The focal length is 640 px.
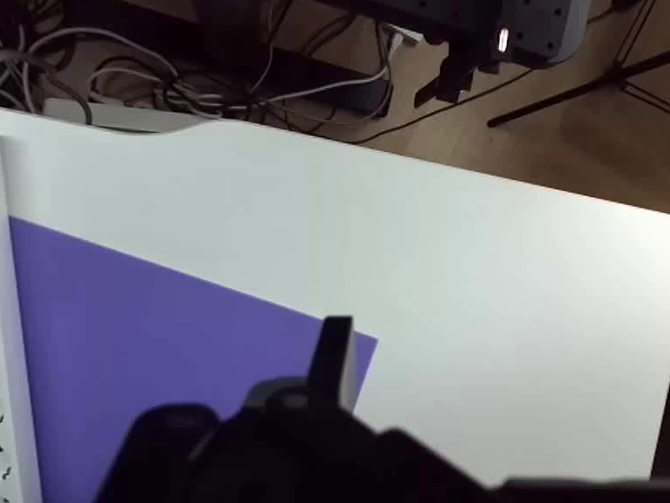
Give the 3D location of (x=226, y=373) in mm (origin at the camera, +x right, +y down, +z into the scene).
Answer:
(-94, 108, 574)

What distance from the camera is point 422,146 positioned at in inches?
52.64

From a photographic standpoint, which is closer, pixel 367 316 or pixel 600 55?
pixel 367 316

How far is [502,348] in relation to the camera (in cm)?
60.1

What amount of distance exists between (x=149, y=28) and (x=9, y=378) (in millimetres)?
889

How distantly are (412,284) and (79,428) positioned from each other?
31.2 cm

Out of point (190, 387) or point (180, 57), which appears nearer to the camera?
point (190, 387)

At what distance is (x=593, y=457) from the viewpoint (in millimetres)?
619

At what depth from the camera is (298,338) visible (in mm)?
579

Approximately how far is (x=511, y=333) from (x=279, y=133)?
28.6cm

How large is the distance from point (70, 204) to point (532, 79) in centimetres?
108.6

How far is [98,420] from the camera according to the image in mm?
564

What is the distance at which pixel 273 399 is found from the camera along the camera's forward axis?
0.118 metres

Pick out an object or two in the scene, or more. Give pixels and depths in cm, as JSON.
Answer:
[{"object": "purple mat", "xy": [136, 328], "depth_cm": 56.3}]

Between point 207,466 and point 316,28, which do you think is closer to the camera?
point 207,466

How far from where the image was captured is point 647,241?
61.3 cm

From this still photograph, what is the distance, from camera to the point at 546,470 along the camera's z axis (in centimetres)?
61.3

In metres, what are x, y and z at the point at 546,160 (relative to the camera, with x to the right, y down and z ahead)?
(0.467, -0.202, 1.370)
